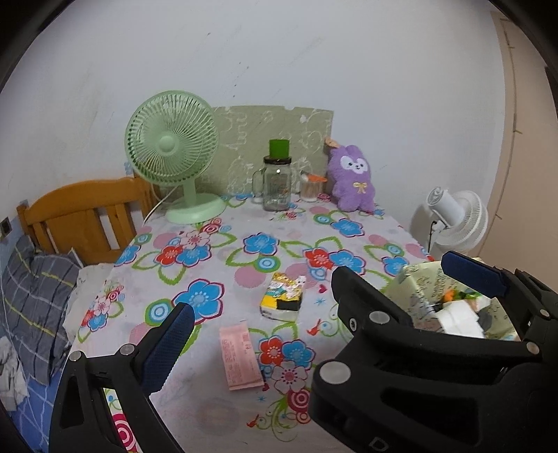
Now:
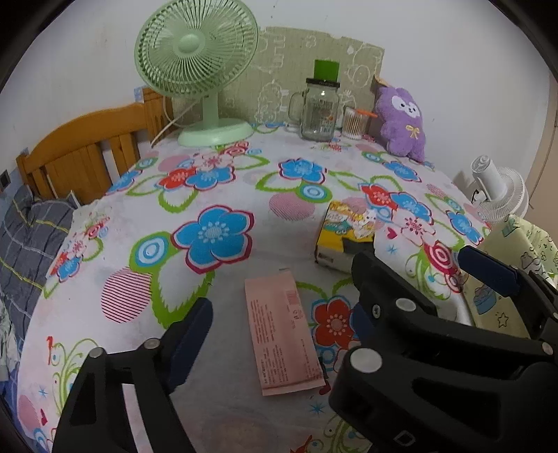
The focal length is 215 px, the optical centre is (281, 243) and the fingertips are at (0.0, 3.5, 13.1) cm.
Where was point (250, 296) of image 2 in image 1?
[222, 337]
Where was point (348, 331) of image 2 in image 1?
[281, 356]
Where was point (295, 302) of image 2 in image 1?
[247, 339]
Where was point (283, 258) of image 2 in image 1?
[242, 313]
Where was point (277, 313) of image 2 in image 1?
[236, 346]
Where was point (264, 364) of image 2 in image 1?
[229, 373]
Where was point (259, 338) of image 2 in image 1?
[227, 360]
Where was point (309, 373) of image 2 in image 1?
[254, 378]
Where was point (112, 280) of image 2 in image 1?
[135, 331]
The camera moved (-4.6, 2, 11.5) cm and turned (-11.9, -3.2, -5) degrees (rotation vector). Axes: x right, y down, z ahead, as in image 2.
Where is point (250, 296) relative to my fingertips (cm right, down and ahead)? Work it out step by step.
Match in image 1: (222, 337)
Lens distortion: too large to triangulate
Estimated depth ~ 15.4 cm
Right of the camera = (x - centre x) * depth / focal length = (250 - 281) * 15.4 / 215 = -2.2 cm
Down from the camera = (y - centre y) * depth / focal length = (296 - 243) * 15.4 / 215 = 3.8 cm
Offset = (right, down, depth) - fingertips = (-2.2, 3.8, 15.4) - (0.0, 3.5, 13.1) = (-2.2, 0.3, 2.3) cm
If I closed now, would that point be between the fingertips? no
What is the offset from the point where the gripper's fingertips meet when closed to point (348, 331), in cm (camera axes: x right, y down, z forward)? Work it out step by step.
Match in image 1: (281, 356)
Lens distortion: too large to triangulate
Estimated depth ~ 14.5 cm
Right of the camera ~ 5.0 cm
Down from the camera ~ 6.5 cm
Offset = (right, down, depth) - fingertips = (5.0, 6.5, 14.5) - (0.0, 3.5, 13.1) = (5.0, 3.0, 1.4) cm
If I closed now, would that point be between the fingertips? no
